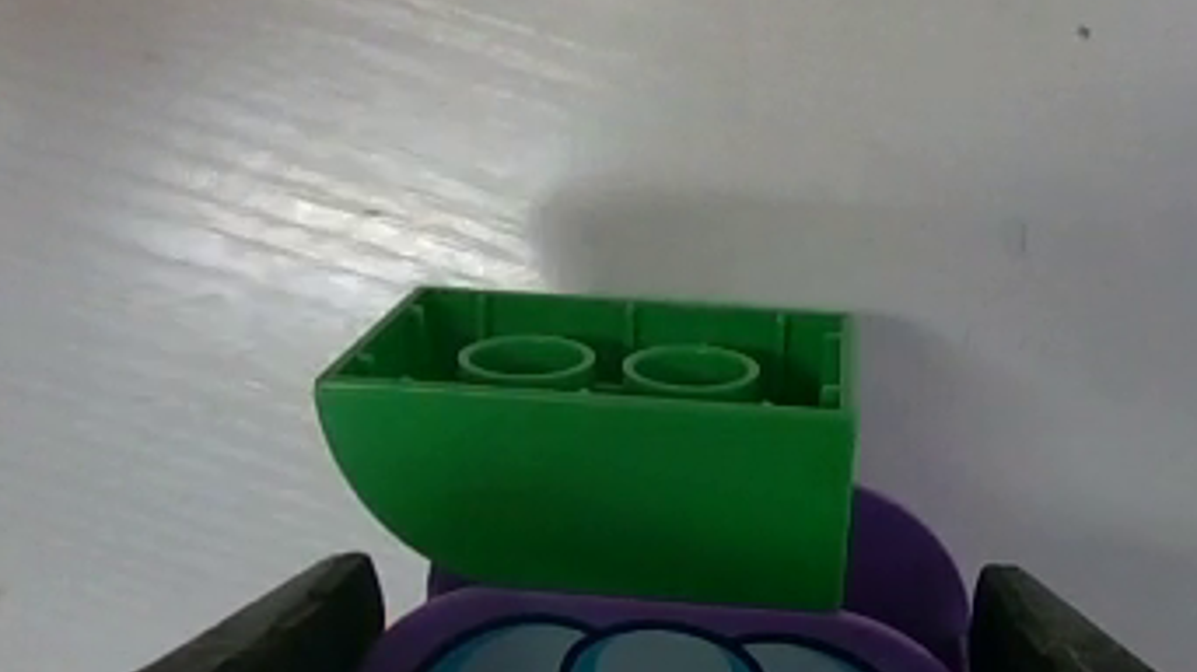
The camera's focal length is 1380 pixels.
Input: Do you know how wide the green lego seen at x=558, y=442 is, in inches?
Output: 1.7 inches
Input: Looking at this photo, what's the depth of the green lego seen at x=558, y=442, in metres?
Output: 0.114 metres
